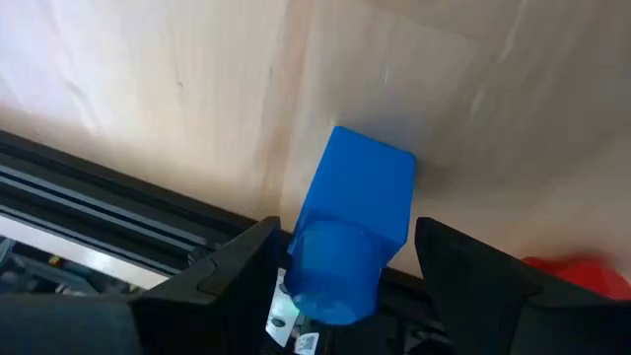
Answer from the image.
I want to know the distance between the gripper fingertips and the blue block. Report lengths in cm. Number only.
2.3
